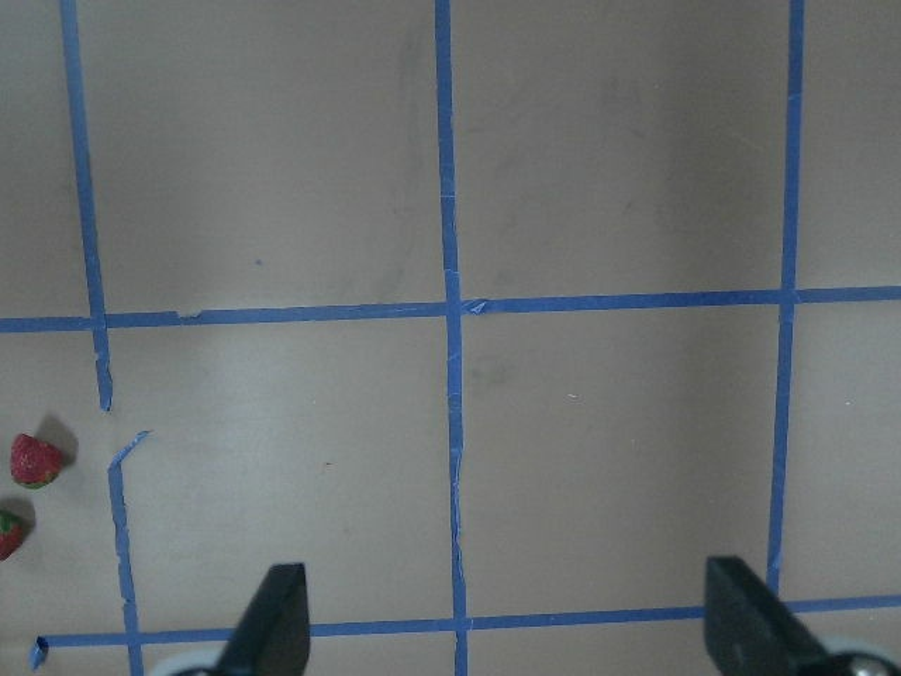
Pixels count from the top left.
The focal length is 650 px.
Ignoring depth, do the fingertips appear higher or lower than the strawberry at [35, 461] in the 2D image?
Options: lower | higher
lower

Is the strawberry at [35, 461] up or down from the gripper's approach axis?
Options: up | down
down

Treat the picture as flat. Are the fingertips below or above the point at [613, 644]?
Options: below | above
above

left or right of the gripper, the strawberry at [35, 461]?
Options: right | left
left

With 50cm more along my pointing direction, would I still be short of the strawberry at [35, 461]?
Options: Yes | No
No

